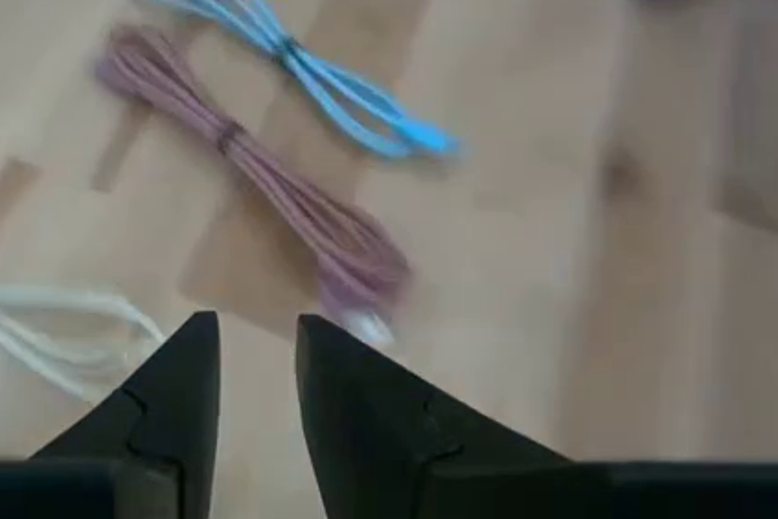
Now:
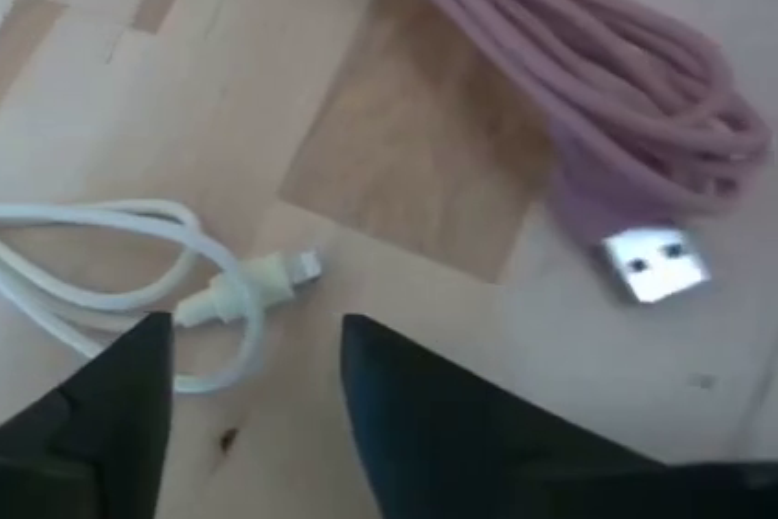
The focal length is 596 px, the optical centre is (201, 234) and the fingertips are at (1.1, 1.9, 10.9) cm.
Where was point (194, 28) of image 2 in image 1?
[128, 192]
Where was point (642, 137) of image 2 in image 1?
[354, 267]
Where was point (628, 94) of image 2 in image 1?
[348, 246]
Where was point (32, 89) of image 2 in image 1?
[19, 220]
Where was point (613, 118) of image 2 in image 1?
[342, 258]
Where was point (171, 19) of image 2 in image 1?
[114, 185]
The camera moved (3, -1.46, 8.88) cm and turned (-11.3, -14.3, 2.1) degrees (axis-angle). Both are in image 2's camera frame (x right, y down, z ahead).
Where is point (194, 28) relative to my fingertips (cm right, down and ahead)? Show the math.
Match in image 1: (128, 192)
Lens distortion: small
Corrected for the turn = (128, 192) rotated by (11.3, 14.3, -2.1) degrees = (274, 70)
Shift in x = 274 - 194 = 80 px
Pixels from centre = 274 - 201 = 73 px
Depth = (focal length × move right - pixels from centre × move ahead) / shift = (596 × 3 - 73 × 8.88) / 80 = (1788 - 648.24) / 80 = 1139.76 / 80 = 14.2 cm
Right of the camera = (x - centre x) × depth / focal length = (194 - 201) × 14.2 / 596 = -0.2 cm
Down from the camera = (y - centre y) × depth / focal length = (28 - 234) × 14.2 / 596 = -4.9 cm
From the fingertips = (right, down, depth) - fingertips = (-0.2, -4.9, 14.2) - (1.1, 1.9, 10.9) = (-1.3, -6.8, 3.3) cm
Between the fingers? no
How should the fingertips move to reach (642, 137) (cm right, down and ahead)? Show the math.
Match in image 1: (354, 267)
Lens distortion: small
Corrected for the turn = (354, 267) rotated by (11.3, 14.3, -2.1) degrees = (529, 136)
Shift in x = 529 - 642 = -113 px
Pixels from centre = 529 - 201 = 328 px
Depth = (focal length × move right - pixels from centre × move ahead) / shift = (596 × 3 - 328 × 8.88) / (-113) = (1788 - 2912.64) / (-113) = -1124.64 / (-113) = 10.0 cm
Right of the camera = (x - centre x) × depth / focal length = (642 - 201) × 10.0 / 596 = 7.4 cm
Down from the camera = (y - centre y) × depth / focal length = (137 - 234) × 10.0 / 596 = -1.6 cm
From the fingertips = (right, down, depth) - fingertips = (7.4, -1.6, 10.0) - (1.1, 1.9, 10.9) = (6.3, -3.5, -0.9) cm
Between the fingers? no
